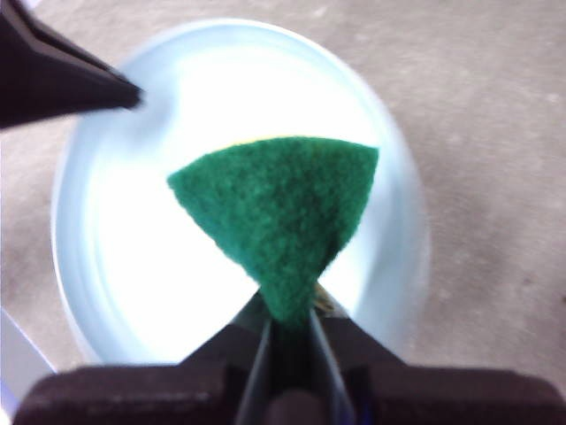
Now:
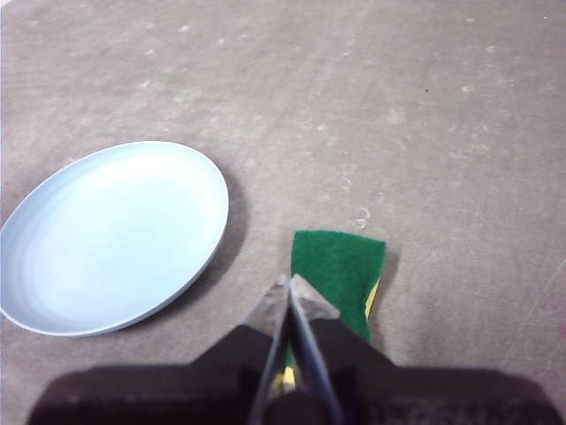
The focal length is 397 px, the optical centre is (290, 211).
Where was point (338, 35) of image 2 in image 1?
out of view
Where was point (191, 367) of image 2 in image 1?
on the gripper
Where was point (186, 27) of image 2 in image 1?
out of view
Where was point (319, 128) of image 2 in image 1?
[552, 99]
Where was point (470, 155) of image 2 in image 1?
out of view
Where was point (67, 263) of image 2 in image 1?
hidden
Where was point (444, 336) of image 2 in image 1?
out of view
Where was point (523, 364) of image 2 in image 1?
out of view
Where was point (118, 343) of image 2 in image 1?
hidden
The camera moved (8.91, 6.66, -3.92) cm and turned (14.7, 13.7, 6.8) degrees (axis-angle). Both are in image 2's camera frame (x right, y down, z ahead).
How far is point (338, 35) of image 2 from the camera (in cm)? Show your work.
Same point in image 1: out of view, so can't triangulate
Depth by eye: about 52.5 cm
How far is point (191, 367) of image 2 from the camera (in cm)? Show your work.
Same point in image 1: it moves with the camera, so can't triangulate
Depth by eye: about 5.8 cm
